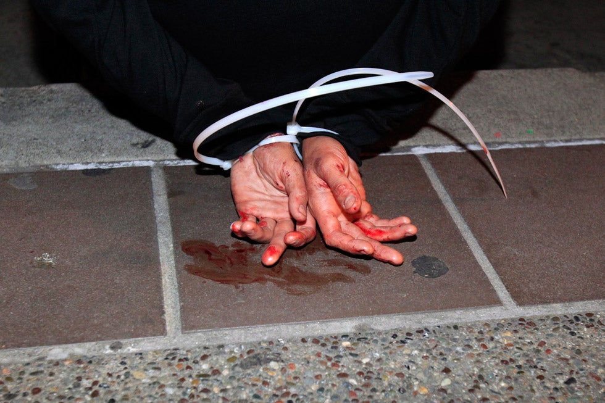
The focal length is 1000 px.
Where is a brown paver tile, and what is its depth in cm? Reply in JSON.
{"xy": [316, 265], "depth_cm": 132.5}
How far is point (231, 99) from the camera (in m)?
1.37
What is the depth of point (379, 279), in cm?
130.4
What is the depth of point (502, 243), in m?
1.38
